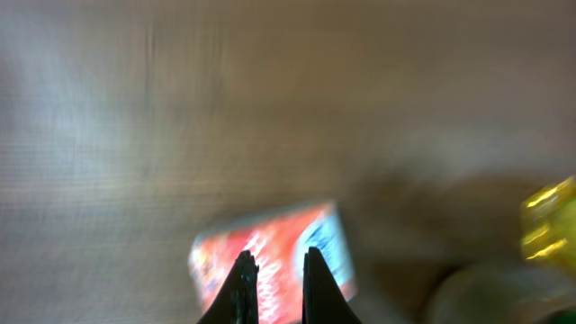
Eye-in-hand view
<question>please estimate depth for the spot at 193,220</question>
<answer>around 16.3 centimetres</answer>
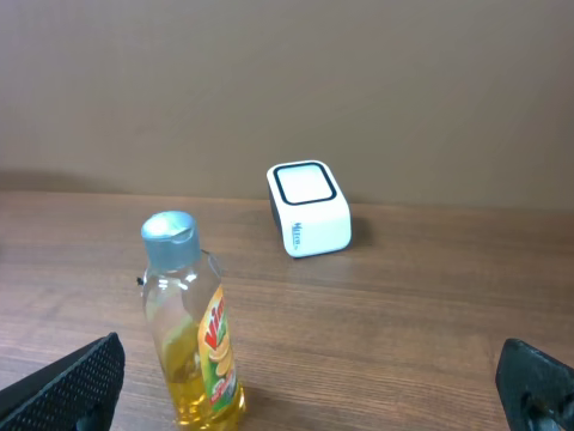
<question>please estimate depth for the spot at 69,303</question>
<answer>around 44.7 centimetres</answer>
